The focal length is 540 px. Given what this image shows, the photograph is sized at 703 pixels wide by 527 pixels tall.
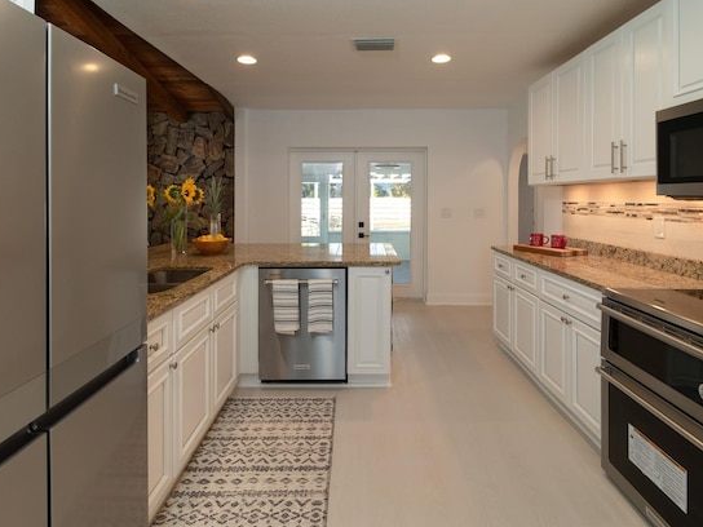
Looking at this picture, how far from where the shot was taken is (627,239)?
334 cm

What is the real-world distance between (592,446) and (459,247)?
165 inches

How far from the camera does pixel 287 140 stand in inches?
260

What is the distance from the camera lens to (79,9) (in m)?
3.65

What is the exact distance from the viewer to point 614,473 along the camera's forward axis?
2.21 meters

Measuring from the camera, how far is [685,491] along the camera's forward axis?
1.70 meters

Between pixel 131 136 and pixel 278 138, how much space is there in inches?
209

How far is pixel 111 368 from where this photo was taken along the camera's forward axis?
4.69ft

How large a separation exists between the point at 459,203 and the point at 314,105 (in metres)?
2.12

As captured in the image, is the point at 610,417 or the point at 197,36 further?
the point at 197,36

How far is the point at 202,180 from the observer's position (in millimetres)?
6614

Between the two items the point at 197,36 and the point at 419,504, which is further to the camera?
the point at 197,36

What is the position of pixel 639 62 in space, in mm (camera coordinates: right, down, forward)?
(1470, -1027, 2688)

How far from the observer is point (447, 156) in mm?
6596

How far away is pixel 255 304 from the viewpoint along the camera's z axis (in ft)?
11.7

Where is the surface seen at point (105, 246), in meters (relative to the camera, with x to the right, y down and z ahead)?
(-0.59, -0.04, 1.31)

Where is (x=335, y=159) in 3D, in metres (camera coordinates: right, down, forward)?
(-0.20, -1.31, 6.79)

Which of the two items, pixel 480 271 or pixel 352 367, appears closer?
pixel 352 367

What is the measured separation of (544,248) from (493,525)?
2264 mm

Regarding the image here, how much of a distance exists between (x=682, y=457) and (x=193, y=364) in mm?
1947

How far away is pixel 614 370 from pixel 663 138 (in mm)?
1082

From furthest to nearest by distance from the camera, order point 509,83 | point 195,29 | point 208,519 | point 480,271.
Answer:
point 480,271
point 509,83
point 195,29
point 208,519

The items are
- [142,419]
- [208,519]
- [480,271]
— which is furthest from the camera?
[480,271]
